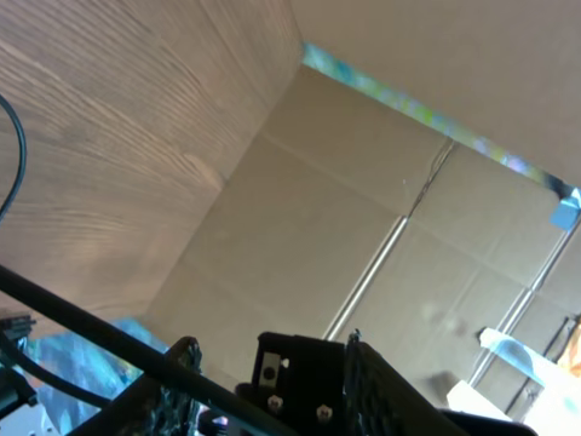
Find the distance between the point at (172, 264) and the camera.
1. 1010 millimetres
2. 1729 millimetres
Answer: 1
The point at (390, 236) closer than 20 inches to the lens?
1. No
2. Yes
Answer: 1
